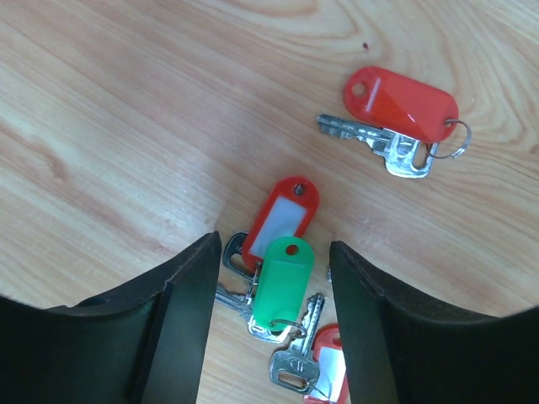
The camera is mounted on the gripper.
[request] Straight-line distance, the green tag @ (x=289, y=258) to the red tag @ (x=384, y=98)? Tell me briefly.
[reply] Between the green tag @ (x=289, y=258) and the red tag @ (x=384, y=98), the distance is 0.079 m.
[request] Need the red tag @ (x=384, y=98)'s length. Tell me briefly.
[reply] Measured along its longest side, the red tag @ (x=384, y=98) is about 0.043 m.
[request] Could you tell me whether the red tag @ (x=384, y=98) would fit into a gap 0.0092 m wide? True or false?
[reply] false
